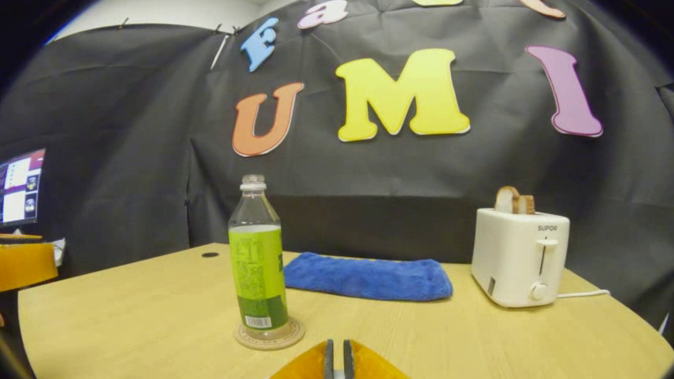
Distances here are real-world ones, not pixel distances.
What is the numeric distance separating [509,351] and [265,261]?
0.29 m

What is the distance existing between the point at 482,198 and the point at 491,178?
0.190ft

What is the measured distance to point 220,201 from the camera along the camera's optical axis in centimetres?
89.9

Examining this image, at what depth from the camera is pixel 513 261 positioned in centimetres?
28.7

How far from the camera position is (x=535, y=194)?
449mm

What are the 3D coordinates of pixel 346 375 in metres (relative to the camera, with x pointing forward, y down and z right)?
(0.084, 0.094, 0.004)

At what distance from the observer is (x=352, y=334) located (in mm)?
252

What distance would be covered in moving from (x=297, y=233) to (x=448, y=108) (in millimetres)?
580

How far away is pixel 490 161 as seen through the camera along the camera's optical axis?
1.658 ft

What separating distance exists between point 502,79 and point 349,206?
57.8 centimetres

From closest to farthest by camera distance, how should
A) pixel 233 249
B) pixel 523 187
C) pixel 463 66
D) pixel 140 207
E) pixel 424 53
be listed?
pixel 233 249 → pixel 523 187 → pixel 463 66 → pixel 424 53 → pixel 140 207

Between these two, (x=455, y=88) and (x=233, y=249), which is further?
(x=455, y=88)

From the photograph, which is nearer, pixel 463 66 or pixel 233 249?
pixel 233 249

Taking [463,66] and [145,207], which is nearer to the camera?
[463,66]

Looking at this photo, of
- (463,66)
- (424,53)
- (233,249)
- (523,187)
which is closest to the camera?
(233,249)

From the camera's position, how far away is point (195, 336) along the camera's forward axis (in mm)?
219

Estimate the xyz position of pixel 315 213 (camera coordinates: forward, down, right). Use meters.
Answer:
(0.706, 0.077, -0.061)

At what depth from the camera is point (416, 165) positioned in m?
0.59

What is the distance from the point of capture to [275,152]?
2.646 feet

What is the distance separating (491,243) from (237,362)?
1.405 ft

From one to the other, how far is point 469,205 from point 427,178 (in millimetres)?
125

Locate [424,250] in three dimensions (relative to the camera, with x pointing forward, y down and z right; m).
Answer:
(0.568, 0.162, 0.213)

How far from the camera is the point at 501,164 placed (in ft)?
1.62
